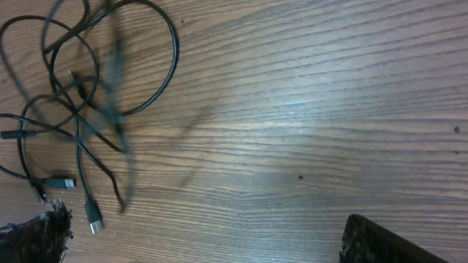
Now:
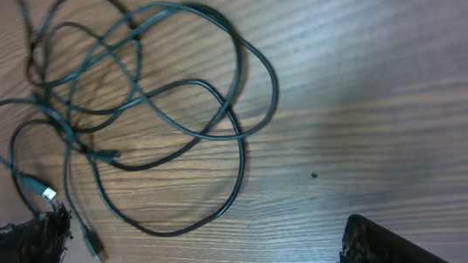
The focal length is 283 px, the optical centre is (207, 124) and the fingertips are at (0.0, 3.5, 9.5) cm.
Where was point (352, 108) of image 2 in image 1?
[338, 127]
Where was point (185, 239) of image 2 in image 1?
[180, 221]
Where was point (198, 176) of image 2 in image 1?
[203, 166]
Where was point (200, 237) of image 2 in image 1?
[194, 220]
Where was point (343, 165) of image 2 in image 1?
[325, 171]
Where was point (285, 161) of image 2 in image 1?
[279, 162]
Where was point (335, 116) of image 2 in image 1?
[323, 131]
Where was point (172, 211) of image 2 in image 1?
[174, 194]
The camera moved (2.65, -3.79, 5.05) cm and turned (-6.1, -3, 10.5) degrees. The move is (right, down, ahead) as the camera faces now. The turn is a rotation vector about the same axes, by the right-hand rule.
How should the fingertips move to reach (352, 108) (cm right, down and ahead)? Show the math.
Match in image 1: (338, 127)
Lens distortion: small
With the camera's turn undone = (338, 127) rotated by (6.1, 3, -10.5) degrees = (353, 70)
Parallax in y = 70 − 108 = -38 px
Pixels from centre = 70 − 124 = -54 px
Depth = (focal length × move down − pixels from centre × move ahead) / parallax = (283 × (-3.79) − (-54) × 5.05) / (-38) = (-1072.57 − (-272.7)) / (-38) = -799.87 / (-38) = 21.0 cm
Right of the camera = (x − centre x) × depth / focal length = (352 − 207) × 21.0 / 283 = 10.8 cm
Down from the camera = (y − centre y) × depth / focal length = (108 − 124) × 21.0 / 283 = -1.2 cm
From the fingertips = (right, down, depth) − fingertips = (10.8, -1.2, 21.0) − (0.0, 3.5, 9.5) = (10.8, -4.7, 11.5) cm
Between the fingers? no
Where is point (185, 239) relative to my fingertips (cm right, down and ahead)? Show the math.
Match in image 1: (180, 221)
Lens distortion: small
With the camera's turn undone = (180, 221) rotated by (6.1, 3, -10.5) degrees = (210, 190)
Parallax in y = 190 − 239 = -49 px
Pixels from centre = 190 − 124 = 66 px
Depth = (focal length × move down − pixels from centre × move ahead) / parallax = (283 × (-3.79) − 66 × 5.05) / (-49) = (-1072.57 − 333.3) / (-49) = -1405.87 / (-49) = 28.7 cm
Right of the camera = (x − centre x) × depth / focal length = (185 − 207) × 28.7 / 283 = -2.2 cm
Down from the camera = (y − centre y) × depth / focal length = (239 − 124) × 28.7 / 283 = 11.7 cm
From the fingertips = (right, down, depth) − fingertips = (-2.2, 11.7, 28.7) − (0.0, 3.5, 9.5) = (-2.2, 8.2, 19.2) cm
Between the fingers? no
